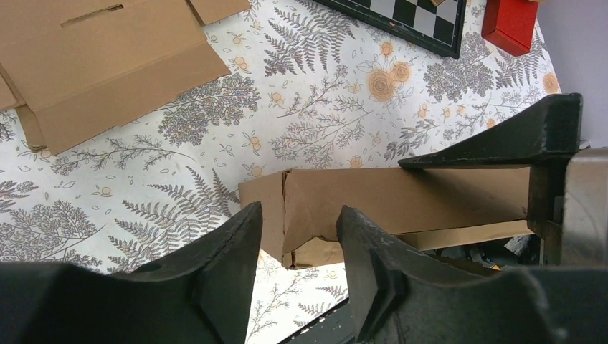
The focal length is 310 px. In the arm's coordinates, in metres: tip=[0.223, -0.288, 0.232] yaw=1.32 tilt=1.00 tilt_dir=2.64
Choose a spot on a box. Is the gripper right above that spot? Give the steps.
Box: at (444, 208)
Where the gripper would land: (280, 211)
Gap right in the picture: about 0.094 m
Gap up in the picture: about 0.001 m
Picture right, in the arm's axes = (cos(yaw), sin(yaw)) = (cos(1.32), sin(1.32)) = (0.248, 0.969)
Picture up, in the arm's axes = (-sin(yaw), cos(yaw)) = (-0.969, 0.248)
Move = gap right * picture right + gap up * picture up = 0.094 * (0.248, 0.969) + 0.001 * (-0.969, 0.248) = (0.022, 0.091) m
New position = tip + move = (0.223, -0.288) + (0.022, 0.091) = (0.245, -0.197) m
Distance to move = sqrt(0.022^2 + 0.091^2) = 0.094 m
Lined up (within 0.02 m)? 0.094 >= 0.02, so no
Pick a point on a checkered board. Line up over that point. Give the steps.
Checkered board: at (425, 23)
Where the gripper would land: (280, 211)
Gap right in the picture: about 0.257 m
Gap up in the picture: about 0.256 m
Picture right, in the arm's axes = (cos(yaw), sin(yaw)) = (cos(1.32), sin(1.32)) = (0.248, 0.969)
Picture up, in the arm's axes = (-sin(yaw), cos(yaw)) = (-0.969, 0.248)
Move = gap right * picture right + gap up * picture up = 0.257 * (0.248, 0.969) + 0.256 * (-0.969, 0.248) = (-0.184, 0.313) m
New position = tip + move = (0.223, -0.288) + (-0.184, 0.313) = (0.039, 0.025) m
Distance to move = sqrt((-0.184)^2 + 0.313^2) = 0.363 m
Already lined up (within 0.02 m)? 0.363 >= 0.02, so no
